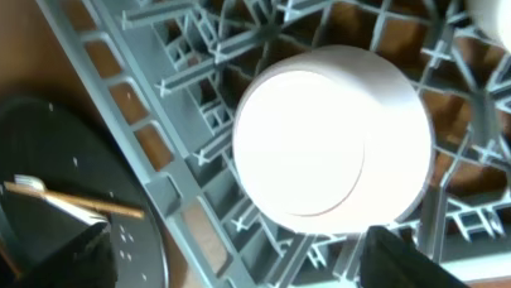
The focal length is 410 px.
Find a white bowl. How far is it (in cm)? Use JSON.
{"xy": [332, 134], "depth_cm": 22.7}
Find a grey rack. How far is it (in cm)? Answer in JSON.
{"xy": [183, 38], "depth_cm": 34.8}
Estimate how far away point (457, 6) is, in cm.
24.6
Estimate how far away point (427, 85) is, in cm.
26.8
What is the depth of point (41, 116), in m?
0.512
